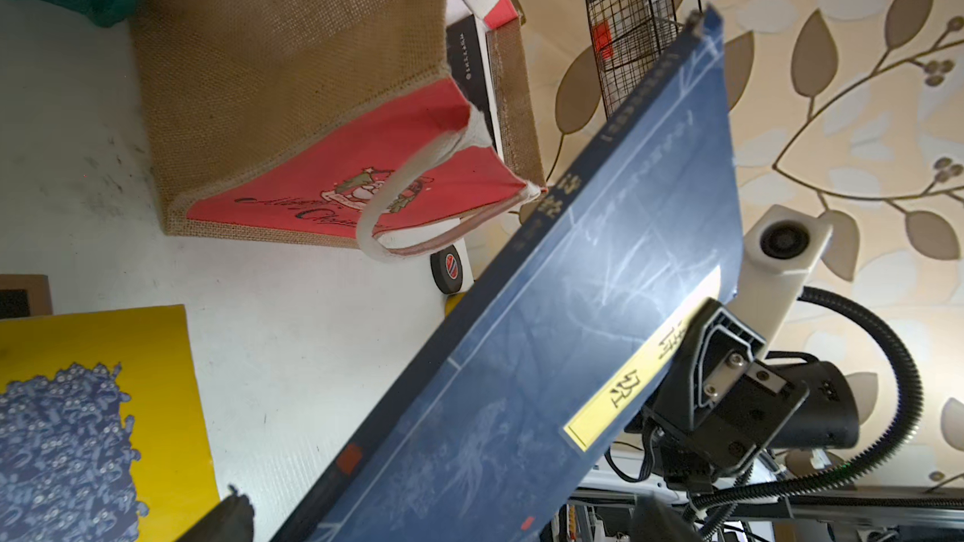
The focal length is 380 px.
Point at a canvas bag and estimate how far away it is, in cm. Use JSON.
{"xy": [305, 103], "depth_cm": 24.0}
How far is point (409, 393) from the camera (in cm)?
10.0
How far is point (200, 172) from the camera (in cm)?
28.5
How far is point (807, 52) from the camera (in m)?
0.570
